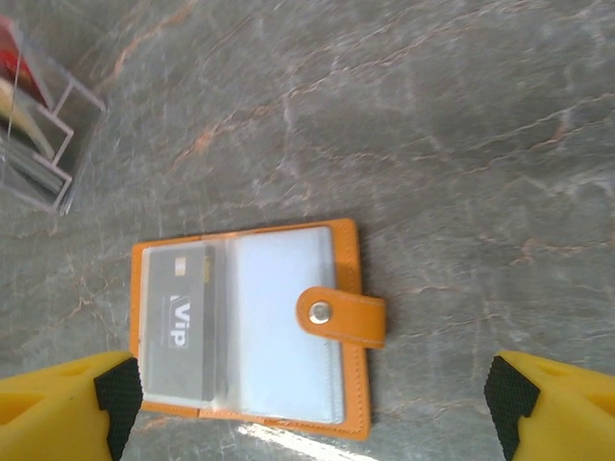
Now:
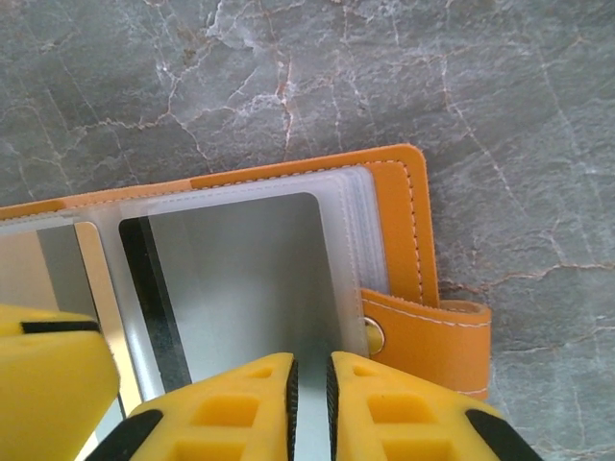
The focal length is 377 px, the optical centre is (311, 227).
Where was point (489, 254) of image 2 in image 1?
[394, 278]
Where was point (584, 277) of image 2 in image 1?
[440, 293]
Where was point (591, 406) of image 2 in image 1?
[448, 373]
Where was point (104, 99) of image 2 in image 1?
[228, 192]
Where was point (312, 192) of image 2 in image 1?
[307, 236]
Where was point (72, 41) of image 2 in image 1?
[221, 168]
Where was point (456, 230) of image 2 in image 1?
[378, 264]
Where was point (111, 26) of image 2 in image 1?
[239, 162]
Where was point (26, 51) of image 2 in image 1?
[201, 171]
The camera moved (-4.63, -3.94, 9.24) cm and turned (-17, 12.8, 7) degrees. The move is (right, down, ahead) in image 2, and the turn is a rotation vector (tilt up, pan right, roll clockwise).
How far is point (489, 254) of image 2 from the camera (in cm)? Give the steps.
Same point in image 1: (394, 278)
Lens distortion: small
Corrected for the turn = (394, 278) rotated by (17, -12.8, -7) degrees = (307, 160)
Shift in x = 307 - 489 = -182 px
Pixels from centre = 307 - 311 = -4 px
Depth = (focal length · move right - pixels from centre · move ahead) / shift = (377 · (-4.63) - (-4) · 9.24) / (-182) = (-1745.51 - (-36.96)) / (-182) = -1708.55 / (-182) = 9.4 cm
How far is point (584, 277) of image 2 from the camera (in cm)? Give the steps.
Same point in image 1: (440, 293)
Lens distortion: small
Corrected for the turn = (440, 293) rotated by (17, -12.8, -7) degrees = (351, 169)
Shift in x = 351 - 584 = -233 px
Pixels from centre = 351 - 311 = 40 px
Depth = (focal length · move right - pixels from centre · move ahead) / shift = (377 · (-4.63) - 40 · 9.24) / (-233) = (-1745.51 - 369.6) / (-233) = -2115.11 / (-233) = 9.1 cm
